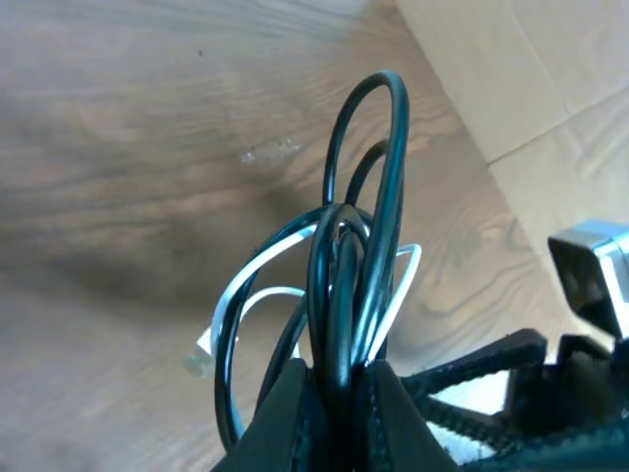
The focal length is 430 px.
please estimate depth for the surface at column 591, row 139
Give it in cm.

Around 67.7 cm.

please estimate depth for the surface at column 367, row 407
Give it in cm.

Around 7.6 cm.

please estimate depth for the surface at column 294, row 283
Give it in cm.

Around 40.0 cm.

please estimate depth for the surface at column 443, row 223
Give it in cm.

Around 61.5 cm.

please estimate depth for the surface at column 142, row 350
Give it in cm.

Around 29.6 cm.

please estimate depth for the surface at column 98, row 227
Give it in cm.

Around 31.1 cm.

